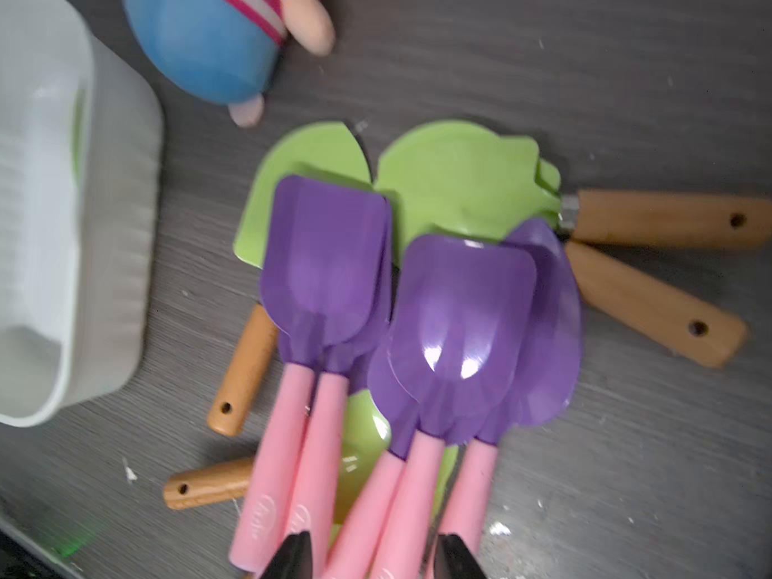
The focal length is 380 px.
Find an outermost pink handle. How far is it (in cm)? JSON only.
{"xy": [259, 531], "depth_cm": 19.3}
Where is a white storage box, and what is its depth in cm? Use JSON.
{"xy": [32, 163], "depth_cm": 31.0}
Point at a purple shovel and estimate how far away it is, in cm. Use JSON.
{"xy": [550, 357], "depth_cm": 18.7}
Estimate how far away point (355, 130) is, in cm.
23.6
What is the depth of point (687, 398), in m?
0.191
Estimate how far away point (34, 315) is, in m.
0.322
